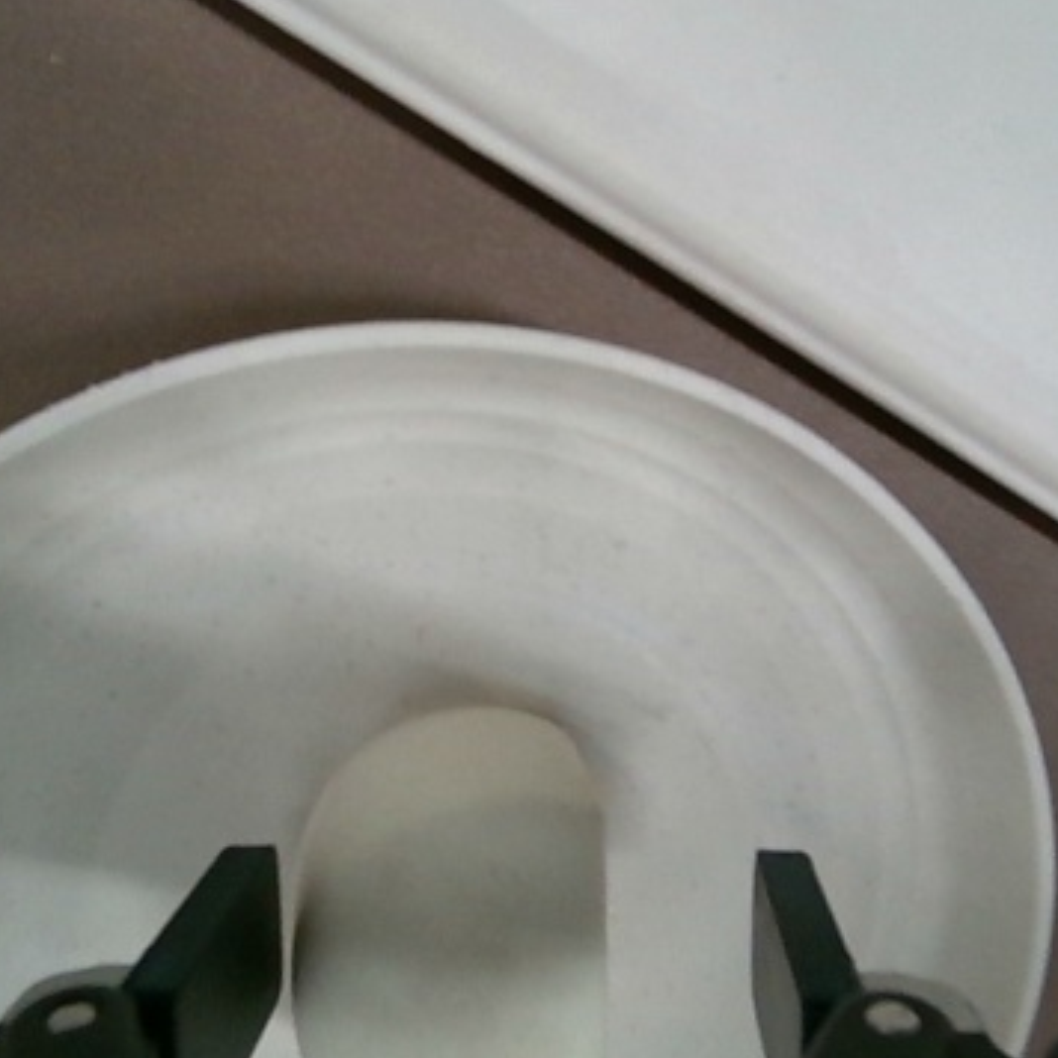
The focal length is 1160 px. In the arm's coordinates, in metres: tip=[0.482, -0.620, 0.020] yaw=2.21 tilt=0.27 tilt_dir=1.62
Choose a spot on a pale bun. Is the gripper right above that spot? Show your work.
Pale bun: at (462, 943)
Where the gripper would land: (513, 944)
Gap right in the image ≈ -0.008 m
Gap up in the image ≈ 0.008 m
Image right, in the arm's axes = (cos(yaw), sin(yaw)) = (cos(2.21), sin(2.21)) = (-0.597, 0.803)
Image up, in the arm's axes = (-sin(yaw), cos(yaw)) = (-0.803, -0.597)
Move = gap right × image right + gap up × image up = -0.008 × (-0.597, 0.803) + 0.008 × (-0.803, -0.597) = (-0.002, -0.011) m
Target = tip + move = (0.482, -0.620) + (-0.002, -0.011) = (0.480, -0.631) m
Length of the move = √((-0.002)² + (-0.011)²) = 0.011 m
Lined up (within 0.02 m)? 0.011 < 0.02, so yes
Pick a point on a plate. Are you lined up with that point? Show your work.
Plate: at (224, 557)
Where the gripper would land: (513, 944)
Gap right in the image ≈ -0.035 m
Gap up in the image ≈ 0.056 m
Image right, in the arm's axes = (cos(yaw), sin(yaw)) = (cos(2.21), sin(2.21)) = (-0.597, 0.803)
Image up, in the arm's axes = (-sin(yaw), cos(yaw)) = (-0.803, -0.597)
Move = gap right × image right + gap up × image up = -0.035 × (-0.597, 0.803) + 0.056 × (-0.803, -0.597) = (-0.024, -0.062) m
Target = tip + move = (0.482, -0.620) + (-0.024, -0.062) = (0.458, -0.682) m
Length of the move = √((-0.024)² + (-0.062)²) = 0.066 m
Lined up (within 0.02 m)? 0.066 ≥ 0.02, so no
